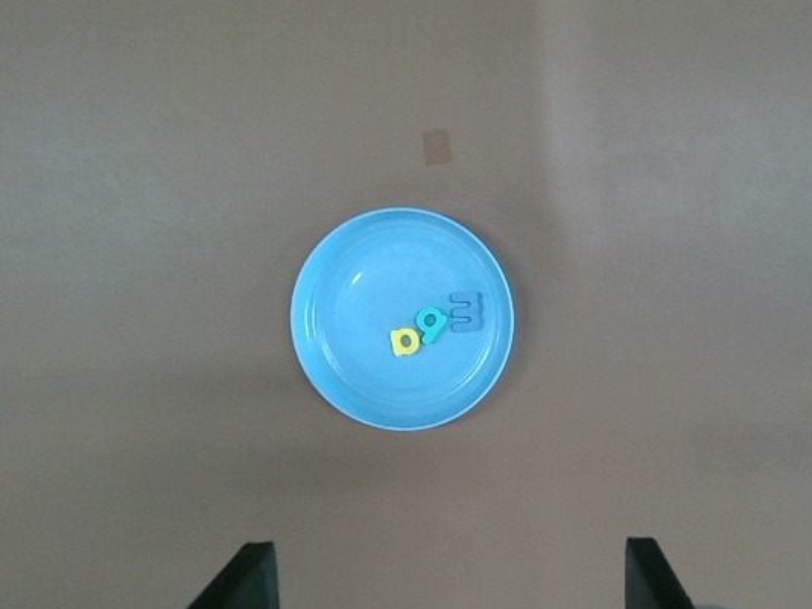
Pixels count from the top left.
Which side would I find the blue plate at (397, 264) on relative to my fingers, left or right?
left
Given the gripper's current pointing direction, how far ahead of the fingertips is the blue plate?
380 mm
Determine the vertical component, in the gripper camera image, of the blue plate's offset from the gripper's pointing line.
up 87 mm
